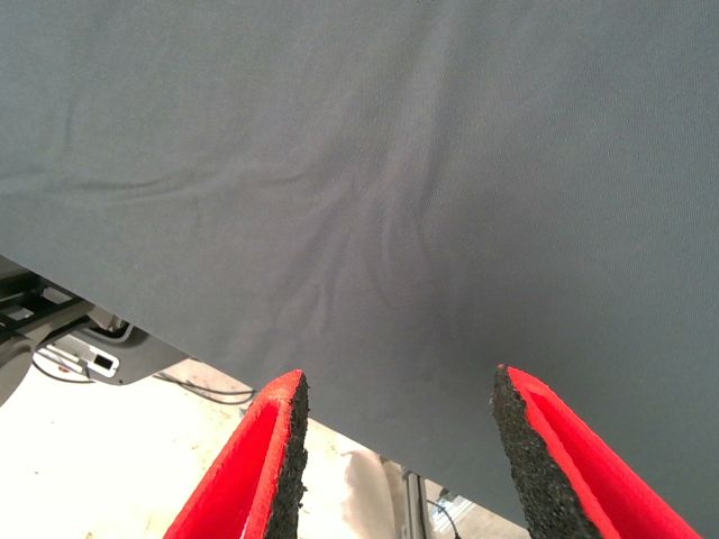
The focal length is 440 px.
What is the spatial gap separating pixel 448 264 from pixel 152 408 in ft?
4.53

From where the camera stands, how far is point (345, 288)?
0.25 metres

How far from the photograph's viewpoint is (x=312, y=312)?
26.1 centimetres

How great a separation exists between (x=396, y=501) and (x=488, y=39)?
3.517 feet

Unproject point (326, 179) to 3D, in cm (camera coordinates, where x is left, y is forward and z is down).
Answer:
(1.9, 23.1, -5.3)

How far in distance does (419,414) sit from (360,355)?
0.196 feet

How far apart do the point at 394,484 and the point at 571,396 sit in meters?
0.89

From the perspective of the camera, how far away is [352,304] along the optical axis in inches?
10.17

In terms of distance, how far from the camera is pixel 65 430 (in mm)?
1393

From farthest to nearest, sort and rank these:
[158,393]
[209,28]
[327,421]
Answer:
[158,393]
[327,421]
[209,28]

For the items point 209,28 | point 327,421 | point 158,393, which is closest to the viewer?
point 209,28

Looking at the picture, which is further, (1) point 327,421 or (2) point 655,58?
(1) point 327,421

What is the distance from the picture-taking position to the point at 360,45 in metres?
0.21

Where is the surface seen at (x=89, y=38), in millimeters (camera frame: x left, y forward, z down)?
(132, 208, -116)

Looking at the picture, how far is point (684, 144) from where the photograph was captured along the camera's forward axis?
22.1 cm

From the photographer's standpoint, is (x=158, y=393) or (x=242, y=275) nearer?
(x=242, y=275)

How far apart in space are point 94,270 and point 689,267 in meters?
0.34

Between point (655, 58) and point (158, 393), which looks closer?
point (655, 58)

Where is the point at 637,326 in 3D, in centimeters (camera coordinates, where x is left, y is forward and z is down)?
(-16.7, 26.0, 2.9)

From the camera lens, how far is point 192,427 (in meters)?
1.38

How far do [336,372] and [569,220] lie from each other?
163mm

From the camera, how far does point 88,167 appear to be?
23.1 cm

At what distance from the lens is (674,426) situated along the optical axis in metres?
0.29
